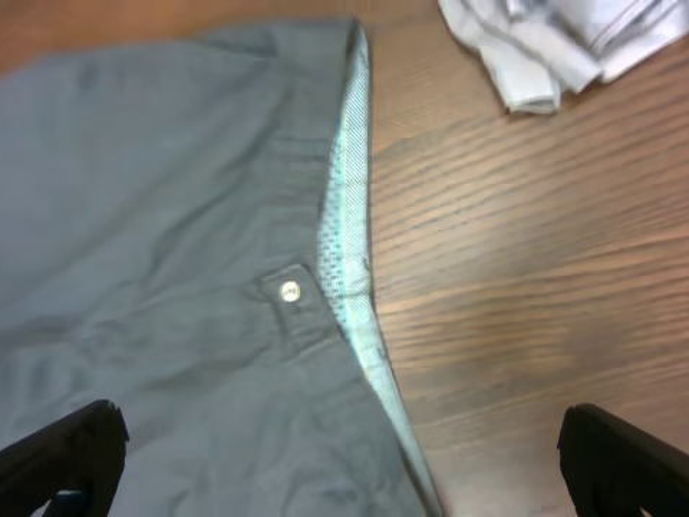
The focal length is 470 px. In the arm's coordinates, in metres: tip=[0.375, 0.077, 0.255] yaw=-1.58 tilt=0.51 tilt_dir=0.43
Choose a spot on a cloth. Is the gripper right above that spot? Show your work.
Cloth: at (108, 231)
Spot straight below the gripper: (422, 312)
Gap right in the image ≈ -0.285 m
Gap up in the image ≈ 0.063 m
Image right, in the arm's axes = (cos(yaw), sin(yaw)) = (cos(-1.58), sin(-1.58)) = (-0.009, -1.000)
Image up, in the arm's axes = (-sin(yaw), cos(yaw)) = (1.000, -0.009)
Move = gap right * image right + gap up * image up = -0.285 * (-0.009, -1.000) + 0.063 * (1.000, -0.009) = (0.066, 0.284) m
New position = tip + move = (0.375, 0.077) + (0.066, 0.284) = (0.441, 0.361) m
Length of the move = sqrt(0.066^2 + 0.284^2) = 0.292 m
Lined up (within 0.02 m)? 0.292 >= 0.02, so no
